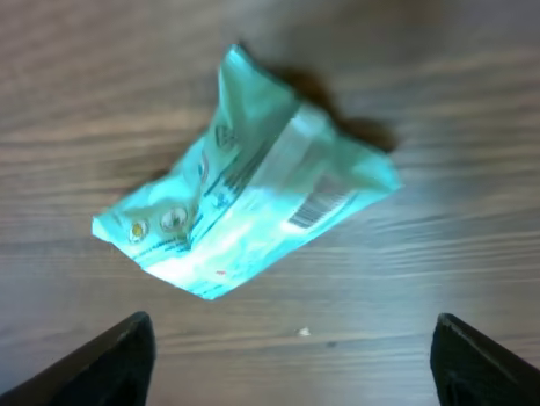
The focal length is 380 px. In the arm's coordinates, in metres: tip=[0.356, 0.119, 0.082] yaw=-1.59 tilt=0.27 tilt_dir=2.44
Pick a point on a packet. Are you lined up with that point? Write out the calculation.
Packet: pixel (272, 178)
Going straight down, the gripper lands at: (318, 194)
Offset right in the image ≈ -0.017 m
Offset up in the image ≈ 0.006 m
Image right, in the arm's axes = (cos(yaw), sin(yaw)) = (cos(-1.59), sin(-1.59)) = (-0.019, -1.000)
Image up, in the arm's axes = (-sin(yaw), cos(yaw)) = (1.000, -0.019)
Move = offset right × image right + offset up × image up = -0.017 × (-0.019, -1.000) + 0.006 × (1.000, -0.019) = (0.006, 0.017) m
Goal = tip + move = (0.356, 0.119) + (0.006, 0.017) = (0.362, 0.136) m
Distance to move = √(0.006² + 0.017²) = 0.018 m
Lined up (within 0.02 m)? 0.018 < 0.02, so yes
